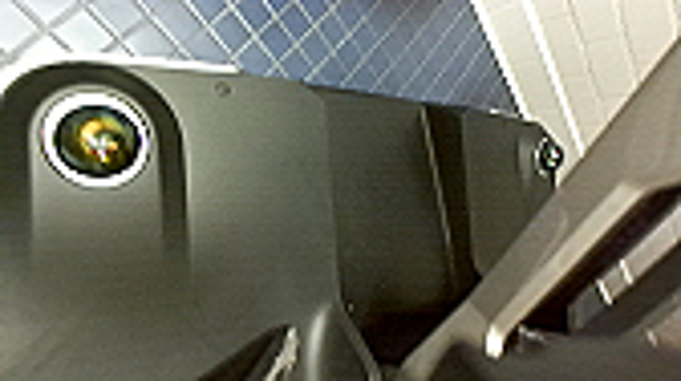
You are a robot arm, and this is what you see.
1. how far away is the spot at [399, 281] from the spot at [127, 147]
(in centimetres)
about 28.6 cm
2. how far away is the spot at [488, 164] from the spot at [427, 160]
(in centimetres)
about 8.2 cm
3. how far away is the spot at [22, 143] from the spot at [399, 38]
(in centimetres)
about 69.8 cm
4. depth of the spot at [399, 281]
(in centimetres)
about 39.4 cm
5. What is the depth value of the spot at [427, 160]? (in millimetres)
about 451 mm
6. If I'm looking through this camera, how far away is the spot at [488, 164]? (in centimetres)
about 46.4 cm
